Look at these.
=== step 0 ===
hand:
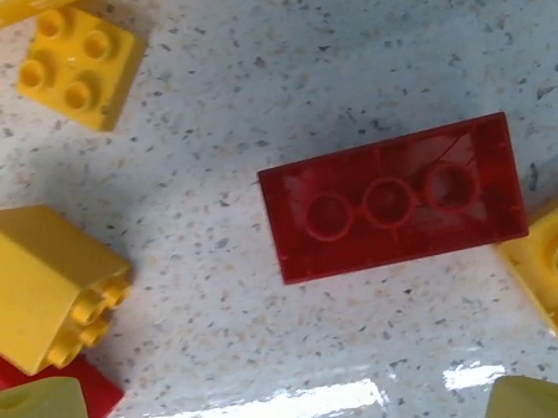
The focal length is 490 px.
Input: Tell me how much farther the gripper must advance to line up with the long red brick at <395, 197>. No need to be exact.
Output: roughly 52 mm
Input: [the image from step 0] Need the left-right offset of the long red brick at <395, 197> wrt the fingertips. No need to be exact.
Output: right by 30 mm
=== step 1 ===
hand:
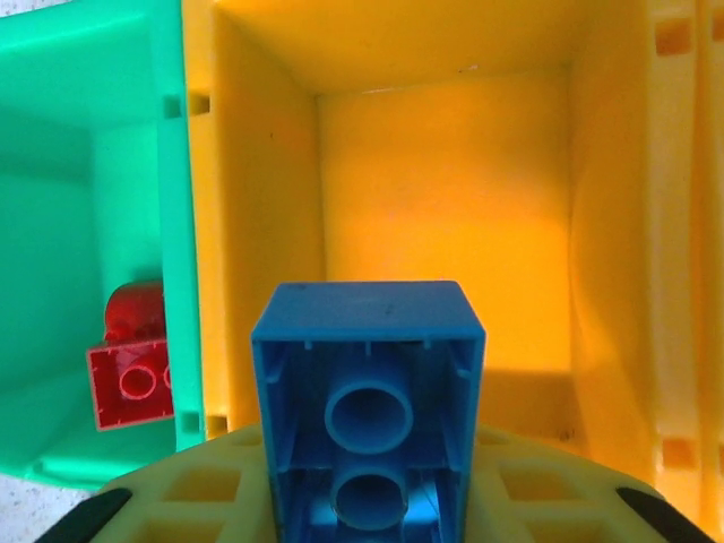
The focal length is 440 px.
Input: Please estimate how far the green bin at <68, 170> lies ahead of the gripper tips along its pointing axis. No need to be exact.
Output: roughly 139 mm
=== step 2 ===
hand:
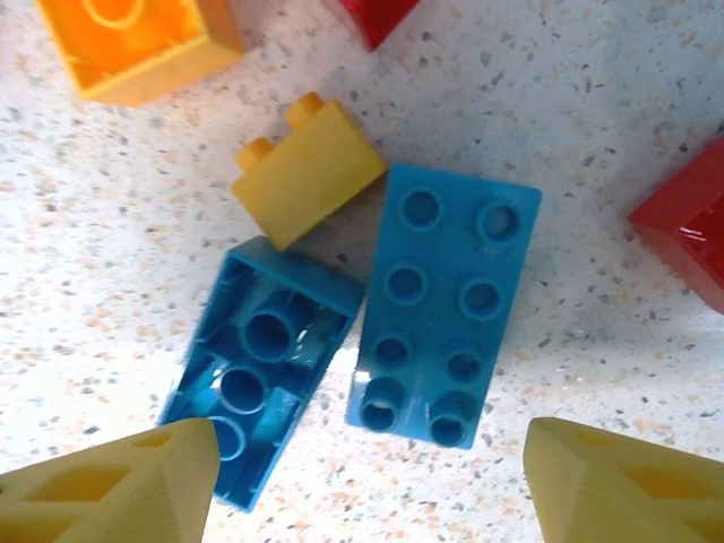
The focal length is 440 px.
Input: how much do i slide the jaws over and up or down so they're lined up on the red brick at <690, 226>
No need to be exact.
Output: right by 65 mm, up by 42 mm
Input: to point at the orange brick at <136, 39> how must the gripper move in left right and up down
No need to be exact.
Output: left by 51 mm, up by 76 mm
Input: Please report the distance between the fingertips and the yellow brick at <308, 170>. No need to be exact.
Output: roughly 60 mm
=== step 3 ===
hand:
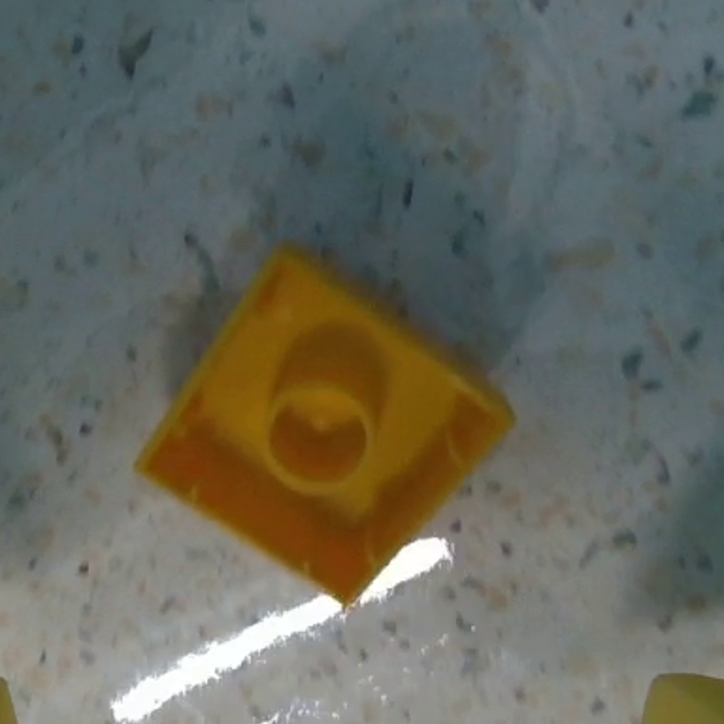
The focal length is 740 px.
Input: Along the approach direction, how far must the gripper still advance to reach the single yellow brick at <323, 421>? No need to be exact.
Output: roughly 13 mm
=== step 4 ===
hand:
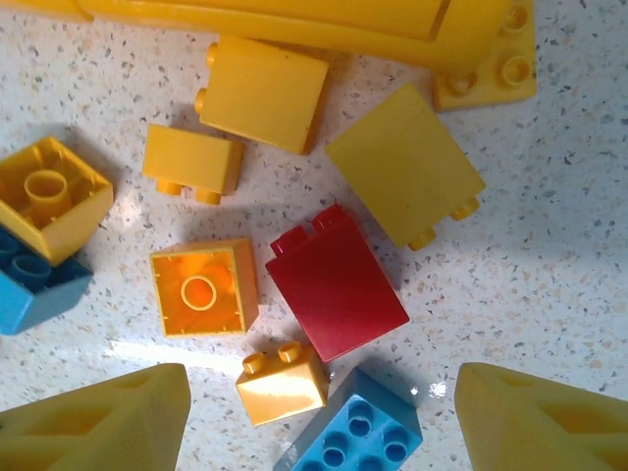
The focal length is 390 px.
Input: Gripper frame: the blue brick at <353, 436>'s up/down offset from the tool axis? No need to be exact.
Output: down by 53 mm
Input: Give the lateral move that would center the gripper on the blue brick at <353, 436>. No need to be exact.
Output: right by 12 mm
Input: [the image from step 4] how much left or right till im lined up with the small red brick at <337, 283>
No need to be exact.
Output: right by 5 mm
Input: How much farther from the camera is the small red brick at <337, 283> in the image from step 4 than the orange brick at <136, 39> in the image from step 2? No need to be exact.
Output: 27 mm
